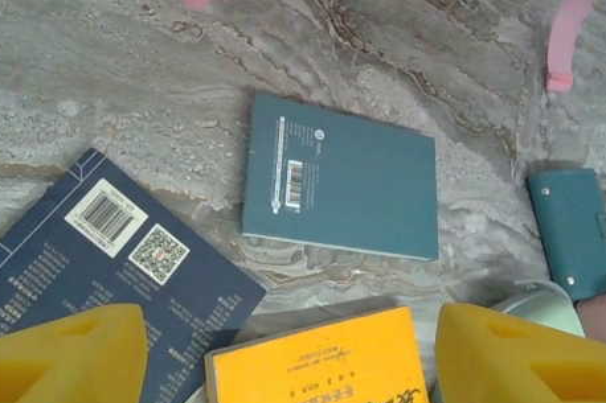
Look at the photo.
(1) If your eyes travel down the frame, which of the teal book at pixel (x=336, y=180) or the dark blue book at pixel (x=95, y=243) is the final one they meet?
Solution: The dark blue book.
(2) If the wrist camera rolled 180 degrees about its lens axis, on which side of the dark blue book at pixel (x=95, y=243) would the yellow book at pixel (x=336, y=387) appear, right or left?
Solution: Left.
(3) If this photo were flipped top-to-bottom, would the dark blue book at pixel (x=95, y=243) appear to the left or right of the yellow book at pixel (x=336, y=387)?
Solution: Left.
